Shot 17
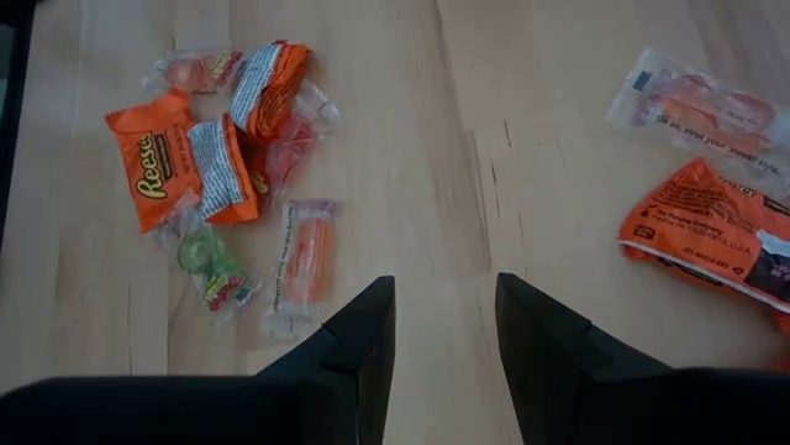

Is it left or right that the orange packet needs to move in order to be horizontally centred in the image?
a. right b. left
a. right
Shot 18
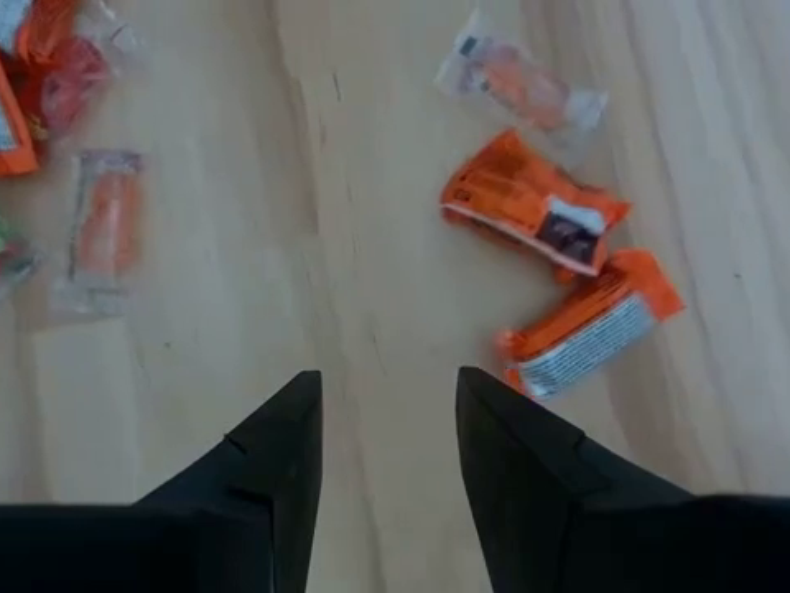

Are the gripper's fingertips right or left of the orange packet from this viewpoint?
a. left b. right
a. left
